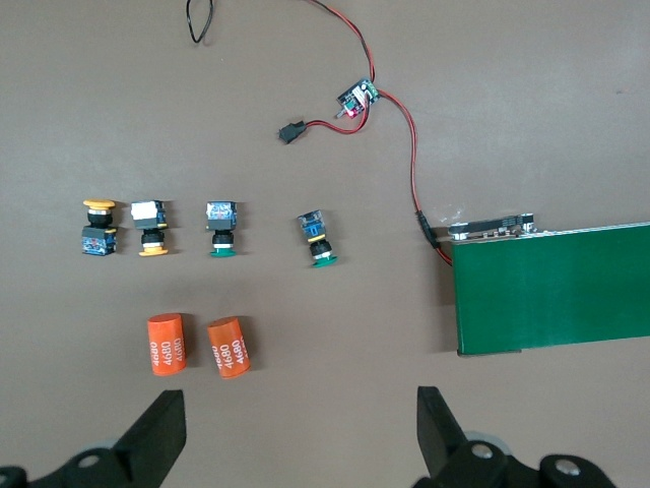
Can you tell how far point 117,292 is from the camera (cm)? 59.8 cm
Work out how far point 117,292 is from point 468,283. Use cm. 51.3 cm
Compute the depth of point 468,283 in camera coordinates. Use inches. 20.2 in
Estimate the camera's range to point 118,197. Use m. 0.579 m
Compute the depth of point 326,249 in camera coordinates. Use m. 0.553 m
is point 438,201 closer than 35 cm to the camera no
